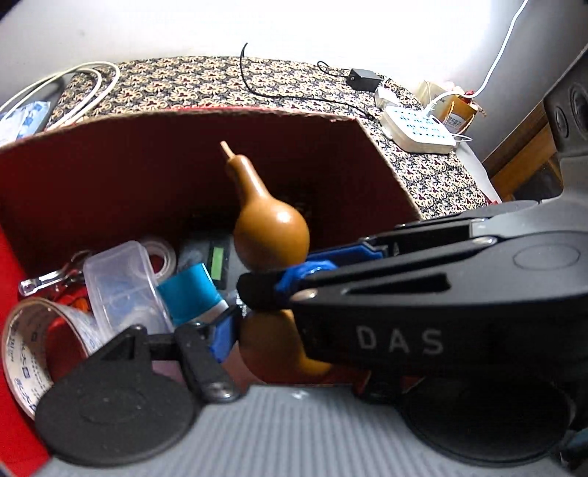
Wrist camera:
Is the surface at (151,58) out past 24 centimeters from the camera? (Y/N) Y
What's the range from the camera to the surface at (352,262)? The surface at (352,262) is at a depth of 13.3 centimeters.
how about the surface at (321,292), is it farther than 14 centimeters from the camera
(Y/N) N
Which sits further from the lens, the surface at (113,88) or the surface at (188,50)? Seen from the camera, of the surface at (188,50) and the surface at (113,88) the further one is the surface at (188,50).
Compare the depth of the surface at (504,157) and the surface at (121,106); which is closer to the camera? Comparing the surface at (504,157) with the surface at (121,106), the nearer to the camera is the surface at (121,106).
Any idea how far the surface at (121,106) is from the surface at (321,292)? The distance from the surface at (121,106) to the surface at (321,292) is 38.5 centimeters.
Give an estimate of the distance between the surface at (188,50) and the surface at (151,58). Taking depth into account, the surface at (188,50) and the surface at (151,58) are 7.1 centimeters apart.
